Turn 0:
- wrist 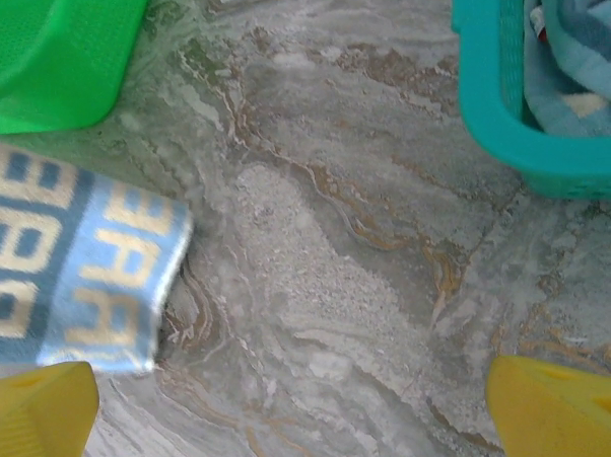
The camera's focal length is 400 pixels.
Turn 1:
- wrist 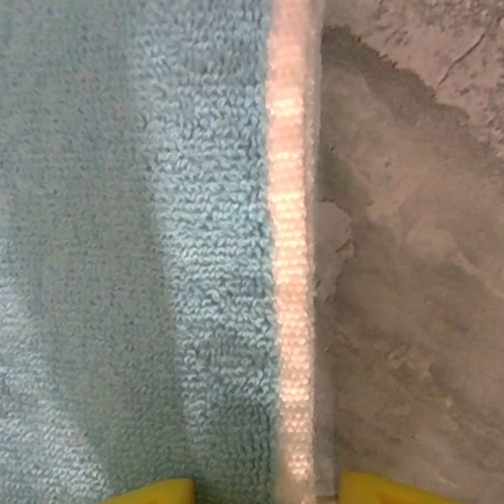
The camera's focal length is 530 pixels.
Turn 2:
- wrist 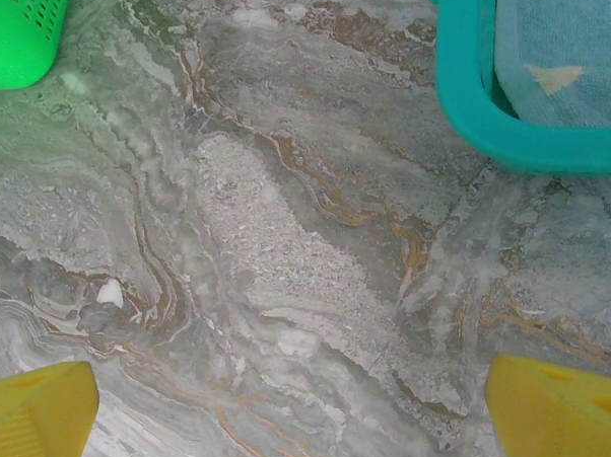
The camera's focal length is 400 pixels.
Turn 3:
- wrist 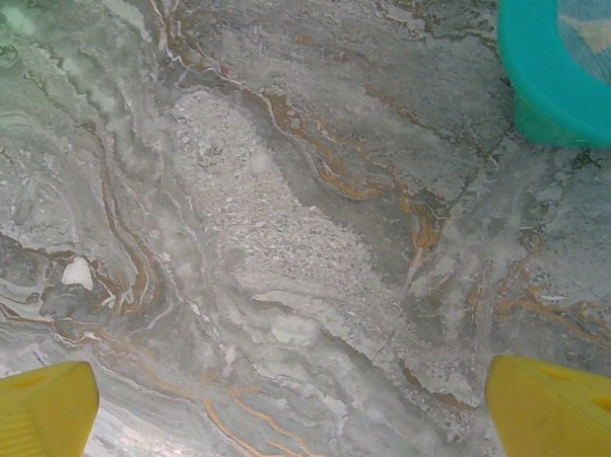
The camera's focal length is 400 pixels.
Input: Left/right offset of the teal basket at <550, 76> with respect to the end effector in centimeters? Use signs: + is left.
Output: -6.4
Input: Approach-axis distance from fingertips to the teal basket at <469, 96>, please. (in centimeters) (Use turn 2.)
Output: 6.3
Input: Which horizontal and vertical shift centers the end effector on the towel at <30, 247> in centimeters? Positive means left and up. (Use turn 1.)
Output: +4.3, +4.0
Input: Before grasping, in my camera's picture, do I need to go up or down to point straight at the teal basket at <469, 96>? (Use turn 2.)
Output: up
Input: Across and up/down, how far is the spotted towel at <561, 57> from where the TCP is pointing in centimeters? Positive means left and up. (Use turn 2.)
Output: -14.9, +6.5
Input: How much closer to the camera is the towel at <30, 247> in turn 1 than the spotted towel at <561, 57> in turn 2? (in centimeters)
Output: 11.8
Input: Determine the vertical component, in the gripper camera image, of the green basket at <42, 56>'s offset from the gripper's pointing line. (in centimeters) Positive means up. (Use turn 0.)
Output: +6.4
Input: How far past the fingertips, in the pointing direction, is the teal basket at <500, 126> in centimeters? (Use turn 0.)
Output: 6.4
